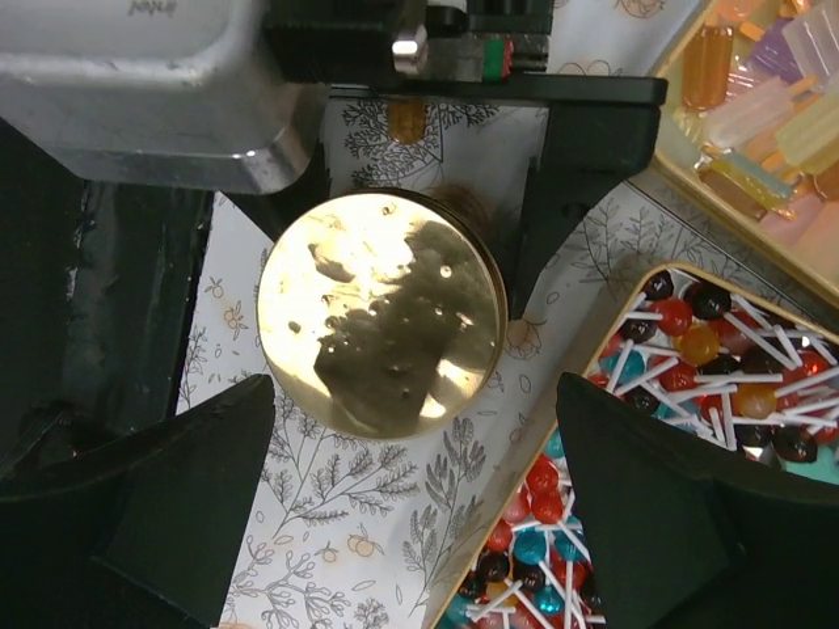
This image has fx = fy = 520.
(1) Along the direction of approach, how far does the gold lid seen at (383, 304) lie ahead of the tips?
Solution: Approximately 2.6cm.
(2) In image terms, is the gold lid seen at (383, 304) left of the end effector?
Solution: Yes.
